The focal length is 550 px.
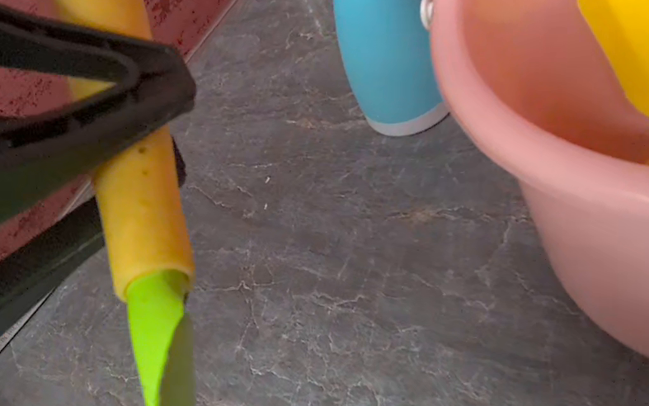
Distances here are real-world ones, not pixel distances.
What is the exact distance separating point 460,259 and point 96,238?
29.5cm

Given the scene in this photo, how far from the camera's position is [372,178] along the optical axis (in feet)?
1.498

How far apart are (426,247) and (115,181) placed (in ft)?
1.012

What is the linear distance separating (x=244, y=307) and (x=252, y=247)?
54mm

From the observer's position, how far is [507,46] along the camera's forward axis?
10.48 inches

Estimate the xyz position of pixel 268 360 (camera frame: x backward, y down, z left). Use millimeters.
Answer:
(-400, 107, 43)

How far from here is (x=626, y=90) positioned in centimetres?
30.4

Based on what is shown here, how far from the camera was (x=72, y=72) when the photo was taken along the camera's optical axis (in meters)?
0.120

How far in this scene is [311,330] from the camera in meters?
0.399

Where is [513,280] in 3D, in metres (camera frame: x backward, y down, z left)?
(-0.361, 0.046, -0.115)

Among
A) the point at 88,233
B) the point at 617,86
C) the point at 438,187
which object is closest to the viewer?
the point at 88,233

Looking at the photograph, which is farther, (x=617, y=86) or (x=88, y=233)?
(x=617, y=86)

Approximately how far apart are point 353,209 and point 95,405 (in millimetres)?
264

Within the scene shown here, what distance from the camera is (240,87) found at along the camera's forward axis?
613 mm

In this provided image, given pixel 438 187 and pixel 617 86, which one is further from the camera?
pixel 438 187

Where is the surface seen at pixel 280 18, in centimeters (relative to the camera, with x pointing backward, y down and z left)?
(-65.4, -20.0, 5.5)

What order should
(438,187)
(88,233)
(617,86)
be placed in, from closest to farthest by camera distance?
(88,233)
(617,86)
(438,187)

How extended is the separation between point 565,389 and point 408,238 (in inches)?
5.43

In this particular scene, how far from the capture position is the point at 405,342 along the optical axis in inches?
14.36

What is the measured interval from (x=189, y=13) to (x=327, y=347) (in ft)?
1.838

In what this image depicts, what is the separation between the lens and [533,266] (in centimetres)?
36.2

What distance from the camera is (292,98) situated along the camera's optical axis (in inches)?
22.12
